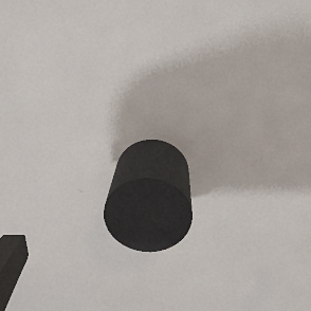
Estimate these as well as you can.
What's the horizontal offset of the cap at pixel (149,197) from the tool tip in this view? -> It comes to 0.015 m left.
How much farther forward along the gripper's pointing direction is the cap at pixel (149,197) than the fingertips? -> That'd be 0.016 m.
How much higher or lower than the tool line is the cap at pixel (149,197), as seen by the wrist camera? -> I'd say 0.005 m up.
